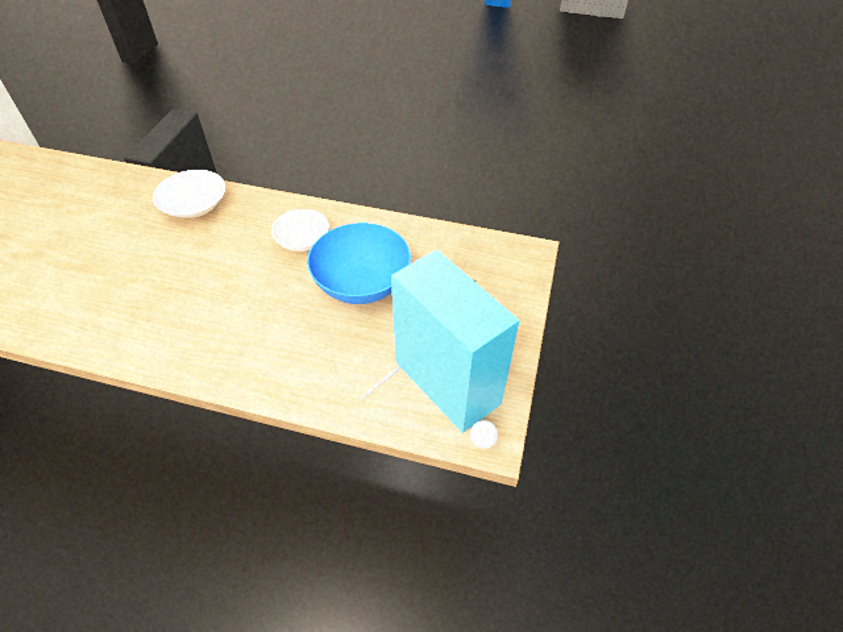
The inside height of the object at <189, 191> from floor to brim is 1.4 in.
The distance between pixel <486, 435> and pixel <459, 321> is 7.4 in.
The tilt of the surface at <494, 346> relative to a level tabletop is 89°.
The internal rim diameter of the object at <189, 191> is 5.3 in.
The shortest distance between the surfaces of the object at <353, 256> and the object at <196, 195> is 9.8 in.
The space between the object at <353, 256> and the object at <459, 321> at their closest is 3.4 in.
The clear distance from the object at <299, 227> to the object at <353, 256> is 1.2 in.
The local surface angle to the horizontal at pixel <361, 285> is 0°.
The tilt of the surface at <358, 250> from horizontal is 47°.
